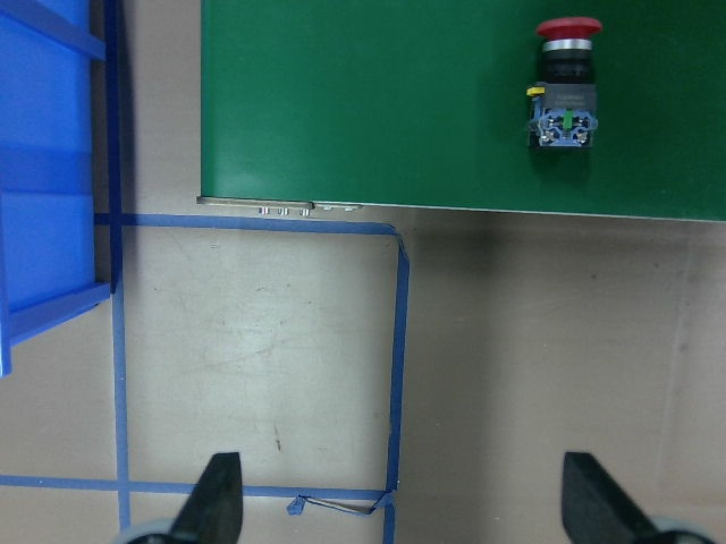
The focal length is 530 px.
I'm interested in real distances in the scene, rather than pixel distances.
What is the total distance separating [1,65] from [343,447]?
37.3 cm

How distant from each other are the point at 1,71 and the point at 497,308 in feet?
1.262

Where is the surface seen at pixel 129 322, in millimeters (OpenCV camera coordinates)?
(-201, 41, 447)

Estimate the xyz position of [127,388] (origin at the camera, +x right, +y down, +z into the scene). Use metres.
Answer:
(-0.207, 0.099, 0.456)

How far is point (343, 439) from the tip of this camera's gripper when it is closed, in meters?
0.318

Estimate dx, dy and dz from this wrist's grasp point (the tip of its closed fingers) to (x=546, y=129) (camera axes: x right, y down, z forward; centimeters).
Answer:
(10.3, -15.0, 17.8)

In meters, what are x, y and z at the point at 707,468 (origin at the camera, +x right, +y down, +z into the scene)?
(0.307, 0.175, 0.471)

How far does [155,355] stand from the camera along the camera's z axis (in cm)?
45.2

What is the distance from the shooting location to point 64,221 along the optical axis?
0.388 meters

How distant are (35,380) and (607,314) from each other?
19.49 inches

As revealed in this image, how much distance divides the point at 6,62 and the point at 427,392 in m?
0.382

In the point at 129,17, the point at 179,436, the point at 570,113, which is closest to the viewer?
the point at 570,113

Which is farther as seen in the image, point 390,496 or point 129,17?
point 390,496

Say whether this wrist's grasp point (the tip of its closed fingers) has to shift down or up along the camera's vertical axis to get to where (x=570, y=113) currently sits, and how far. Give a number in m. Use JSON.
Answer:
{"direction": "up", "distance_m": 0.160}

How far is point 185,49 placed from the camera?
1.353ft

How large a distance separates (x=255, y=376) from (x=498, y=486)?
238 millimetres

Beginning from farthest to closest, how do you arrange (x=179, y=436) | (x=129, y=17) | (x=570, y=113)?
(x=179, y=436)
(x=129, y=17)
(x=570, y=113)

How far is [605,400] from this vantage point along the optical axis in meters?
0.460

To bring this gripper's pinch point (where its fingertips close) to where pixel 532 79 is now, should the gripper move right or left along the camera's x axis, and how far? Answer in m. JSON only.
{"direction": "right", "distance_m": 0.099}

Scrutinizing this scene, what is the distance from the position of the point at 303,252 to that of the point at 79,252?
17.4cm

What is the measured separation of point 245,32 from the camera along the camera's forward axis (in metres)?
0.346

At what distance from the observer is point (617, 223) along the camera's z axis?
1.431 feet

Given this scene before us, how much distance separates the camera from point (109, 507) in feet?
1.552

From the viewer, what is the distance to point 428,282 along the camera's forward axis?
443mm

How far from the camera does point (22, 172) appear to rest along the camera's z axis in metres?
0.334

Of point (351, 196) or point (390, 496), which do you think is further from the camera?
point (390, 496)

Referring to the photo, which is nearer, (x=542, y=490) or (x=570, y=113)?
(x=570, y=113)
